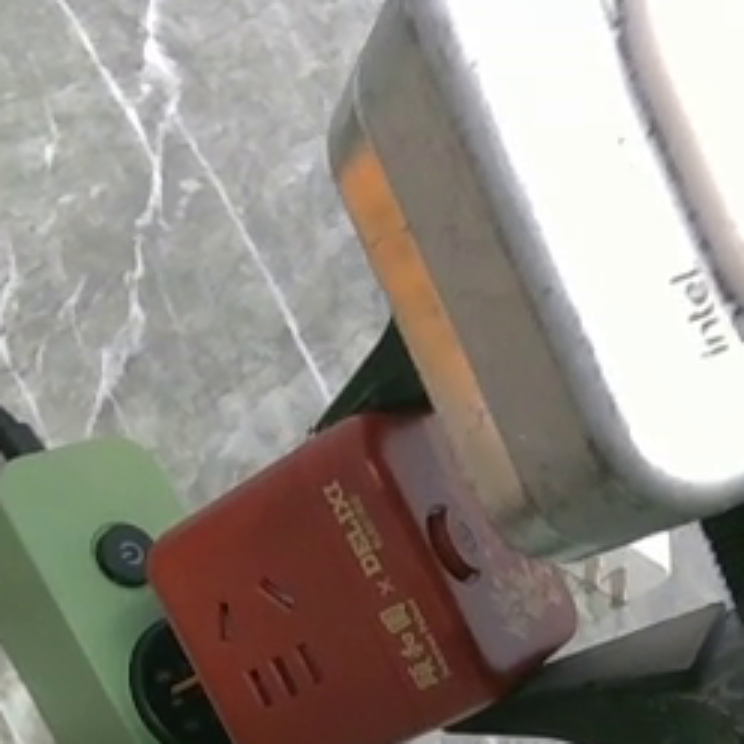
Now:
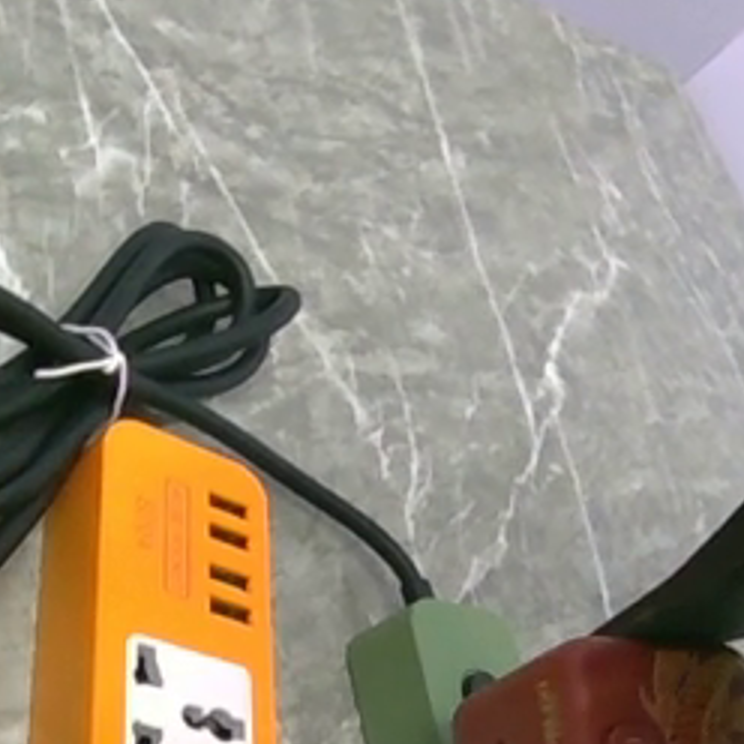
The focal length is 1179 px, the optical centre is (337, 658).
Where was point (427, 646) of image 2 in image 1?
[30, 527]
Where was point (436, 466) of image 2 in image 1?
[20, 247]
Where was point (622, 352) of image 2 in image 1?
out of view
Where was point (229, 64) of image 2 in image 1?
out of view
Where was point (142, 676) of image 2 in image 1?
out of view
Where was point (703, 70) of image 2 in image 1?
out of view
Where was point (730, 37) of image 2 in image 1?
out of view
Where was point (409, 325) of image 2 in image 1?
out of view
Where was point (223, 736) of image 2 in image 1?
out of view
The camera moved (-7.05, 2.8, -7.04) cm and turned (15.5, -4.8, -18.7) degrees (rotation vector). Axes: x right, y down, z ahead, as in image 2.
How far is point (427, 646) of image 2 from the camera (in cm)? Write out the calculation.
Match in image 1: (30, 527)
Lens distortion: small
With the camera's turn undone = (30, 527) rotated by (-15.5, 4.8, 18.7) degrees = (139, 768)
Shift in x = 139 - 427 = -288 px
Pixels from centre = 139 - 337 = -198 px
Depth = (focal length * move right - pixels from centre * move ahead) / shift = (1179 * (-7.05) - (-198) * (-7.04)) / (-288) = (-8311.95 - 1393.92) / (-288) = -9705.87 / (-288) = 33.7 cm
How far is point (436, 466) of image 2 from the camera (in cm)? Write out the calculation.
Match in image 1: (20, 247)
Lens distortion: small
With the camera's turn undone = (20, 247) rotated by (-15.5, 4.8, 18.7) degrees = (226, 523)
Shift in x = 226 - 436 = -210 px
Pixels from centre = 226 - 337 = -111 px
Depth = (focal length * move right - pixels from centre * move ahead) / shift = (1179 * (-7.05) - (-111) * (-7.04)) / (-210) = (-8311.95 - 781.44) / (-210) = -9093.39 / (-210) = 43.3 cm
